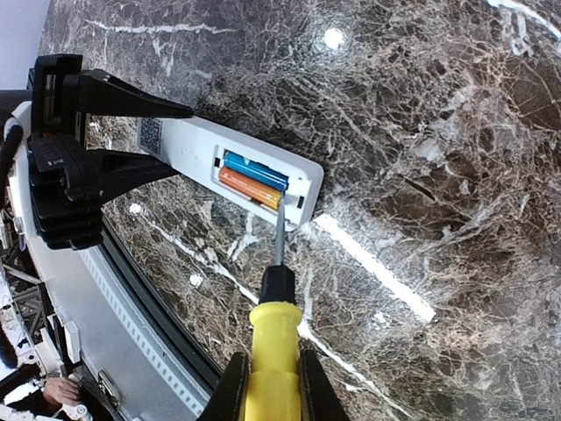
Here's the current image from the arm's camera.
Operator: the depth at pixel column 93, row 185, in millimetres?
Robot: It's 90 millimetres away.
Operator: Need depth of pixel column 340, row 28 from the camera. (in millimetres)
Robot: 134 millimetres.
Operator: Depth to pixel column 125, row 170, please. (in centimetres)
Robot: It's 17.7 centimetres away.
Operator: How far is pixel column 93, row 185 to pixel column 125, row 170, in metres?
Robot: Around 0.095 metres, point to point.
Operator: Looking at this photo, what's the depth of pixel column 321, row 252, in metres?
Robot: I'd estimate 0.169 metres.
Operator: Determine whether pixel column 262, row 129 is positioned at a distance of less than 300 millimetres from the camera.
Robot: yes
